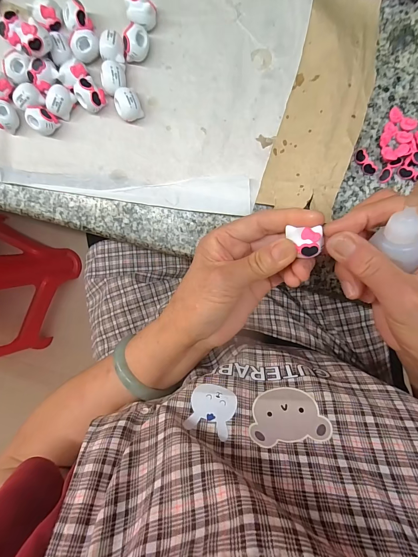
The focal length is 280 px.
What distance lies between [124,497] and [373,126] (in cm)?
32.5

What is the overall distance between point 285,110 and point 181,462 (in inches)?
10.94

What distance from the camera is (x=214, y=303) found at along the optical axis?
19.9 cm

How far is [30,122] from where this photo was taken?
259mm

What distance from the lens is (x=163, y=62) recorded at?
25.7 centimetres

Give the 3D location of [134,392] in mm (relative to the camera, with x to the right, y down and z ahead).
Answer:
(-62, 94, 233)

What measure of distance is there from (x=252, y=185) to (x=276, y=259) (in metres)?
0.092

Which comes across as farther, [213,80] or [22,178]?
[22,178]

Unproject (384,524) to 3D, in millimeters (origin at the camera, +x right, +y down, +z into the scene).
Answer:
(88, 123, 141)

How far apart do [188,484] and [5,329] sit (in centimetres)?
139.8

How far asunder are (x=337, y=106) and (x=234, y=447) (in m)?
0.270

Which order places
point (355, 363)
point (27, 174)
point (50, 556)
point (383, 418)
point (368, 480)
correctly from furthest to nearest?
point (355, 363)
point (27, 174)
point (383, 418)
point (368, 480)
point (50, 556)

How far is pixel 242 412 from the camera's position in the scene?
7.60 inches

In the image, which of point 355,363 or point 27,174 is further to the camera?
point 355,363

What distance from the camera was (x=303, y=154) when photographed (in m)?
0.245

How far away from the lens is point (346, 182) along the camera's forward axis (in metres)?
0.251

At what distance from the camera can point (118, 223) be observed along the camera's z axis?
10.93 inches

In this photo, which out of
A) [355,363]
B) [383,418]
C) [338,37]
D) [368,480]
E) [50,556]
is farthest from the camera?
[355,363]

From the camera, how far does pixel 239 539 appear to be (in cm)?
11.4

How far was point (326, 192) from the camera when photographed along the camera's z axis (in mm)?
243

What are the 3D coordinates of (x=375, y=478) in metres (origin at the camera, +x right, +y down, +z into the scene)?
(0.094, 0.112, 0.159)

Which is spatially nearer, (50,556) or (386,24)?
(50,556)

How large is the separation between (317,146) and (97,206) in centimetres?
21.1
